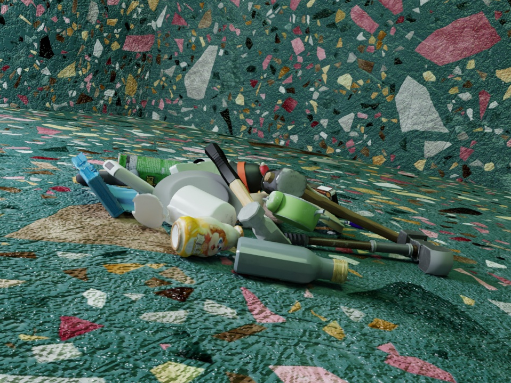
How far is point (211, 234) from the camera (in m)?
0.718
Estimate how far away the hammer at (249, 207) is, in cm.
88.7
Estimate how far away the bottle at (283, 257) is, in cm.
71.2
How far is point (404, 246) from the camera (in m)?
0.871
